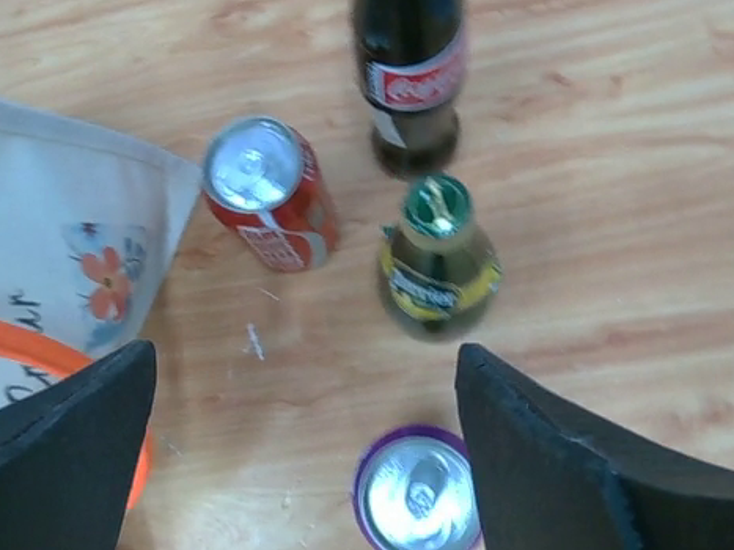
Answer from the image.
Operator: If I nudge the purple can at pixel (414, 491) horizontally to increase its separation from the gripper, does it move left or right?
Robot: right
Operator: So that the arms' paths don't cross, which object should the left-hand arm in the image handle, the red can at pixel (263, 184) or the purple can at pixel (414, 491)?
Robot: the red can
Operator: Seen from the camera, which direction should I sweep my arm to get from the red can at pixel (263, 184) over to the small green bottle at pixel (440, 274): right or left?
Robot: right
